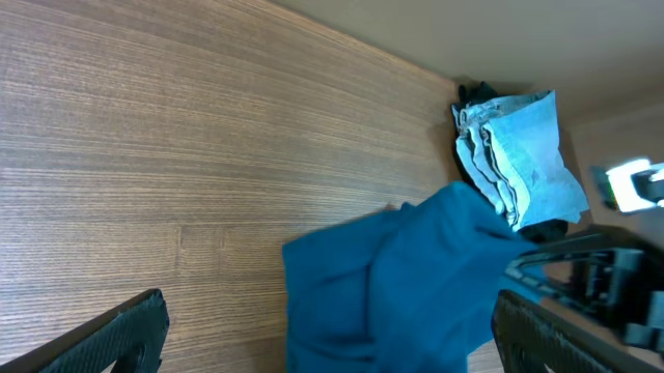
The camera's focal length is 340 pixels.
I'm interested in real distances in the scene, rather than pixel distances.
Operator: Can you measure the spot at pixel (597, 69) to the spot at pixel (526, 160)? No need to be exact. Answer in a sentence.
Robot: The Euclidean distance from the spot at pixel (597, 69) to the spot at pixel (526, 160) measures 24 cm.
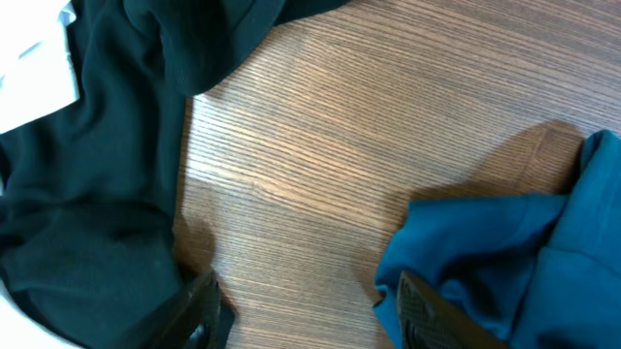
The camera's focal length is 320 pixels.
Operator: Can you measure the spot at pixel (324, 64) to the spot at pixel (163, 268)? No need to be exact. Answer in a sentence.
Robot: The Euclidean distance from the spot at pixel (324, 64) to the spot at pixel (163, 268) measures 14 cm.
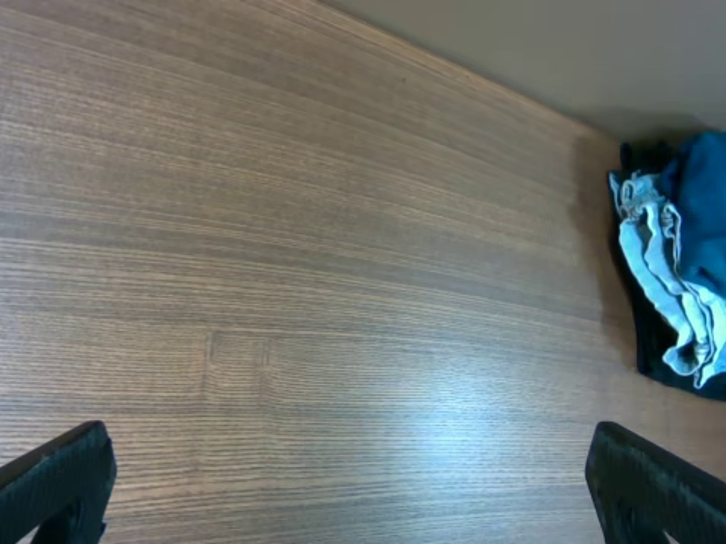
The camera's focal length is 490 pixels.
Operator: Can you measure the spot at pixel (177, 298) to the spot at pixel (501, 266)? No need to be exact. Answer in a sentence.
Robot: The Euclidean distance from the spot at pixel (177, 298) to the spot at pixel (501, 266) measures 28 cm.
